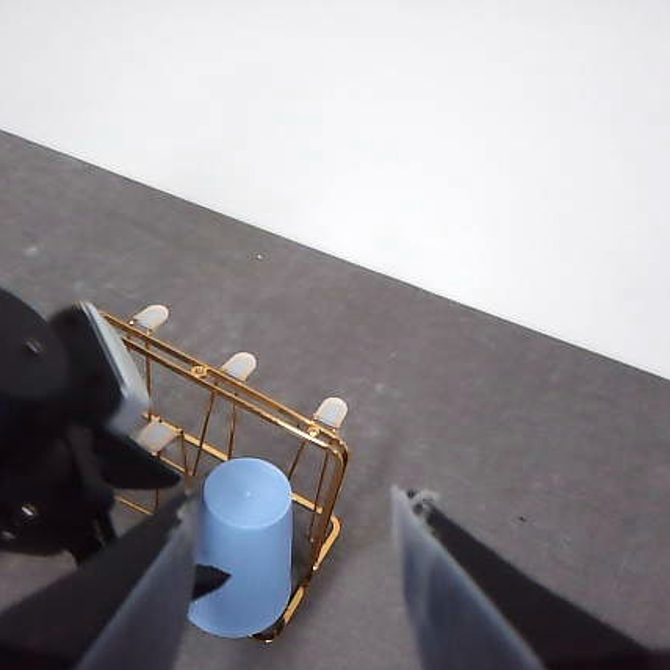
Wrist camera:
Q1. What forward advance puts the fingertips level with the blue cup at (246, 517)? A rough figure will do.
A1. 26 cm.

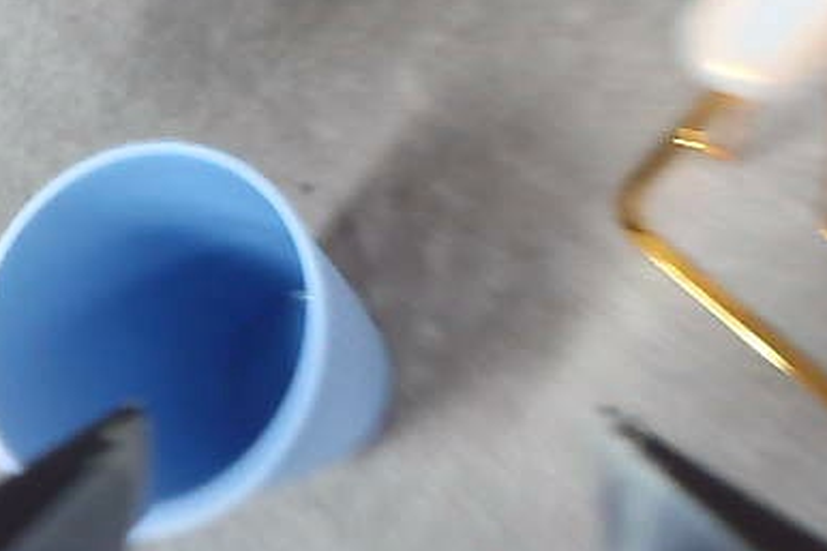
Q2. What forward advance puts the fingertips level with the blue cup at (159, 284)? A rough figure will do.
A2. 14 cm.

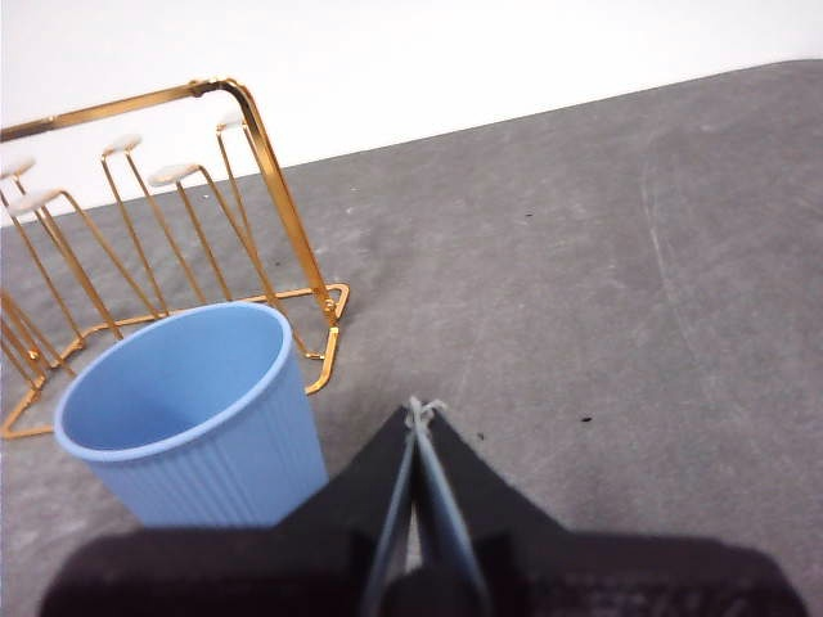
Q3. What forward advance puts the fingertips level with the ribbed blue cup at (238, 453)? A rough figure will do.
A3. 5 cm.

